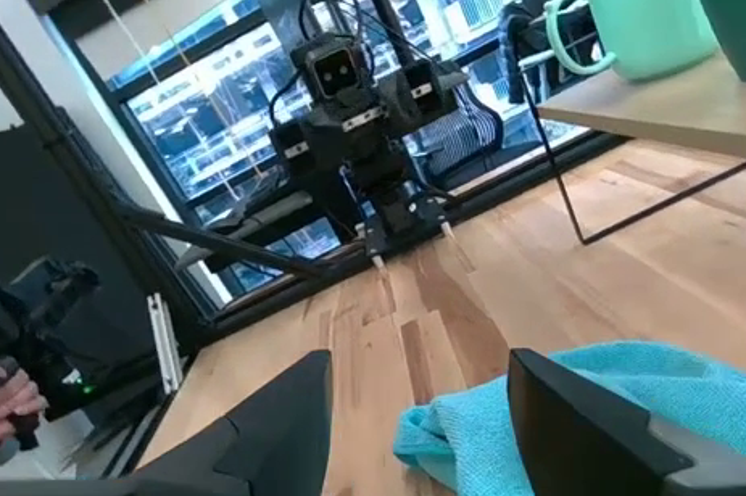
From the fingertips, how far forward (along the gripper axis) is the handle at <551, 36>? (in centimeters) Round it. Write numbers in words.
Thirty centimetres.

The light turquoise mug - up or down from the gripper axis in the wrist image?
Up.

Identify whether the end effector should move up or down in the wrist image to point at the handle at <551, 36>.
Up.

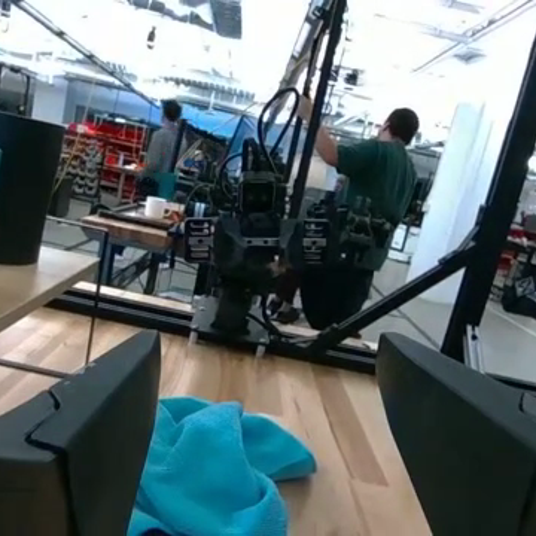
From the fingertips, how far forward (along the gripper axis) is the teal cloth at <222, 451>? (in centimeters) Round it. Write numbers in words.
Twenty-one centimetres.

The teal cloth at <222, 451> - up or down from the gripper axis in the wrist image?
Down.

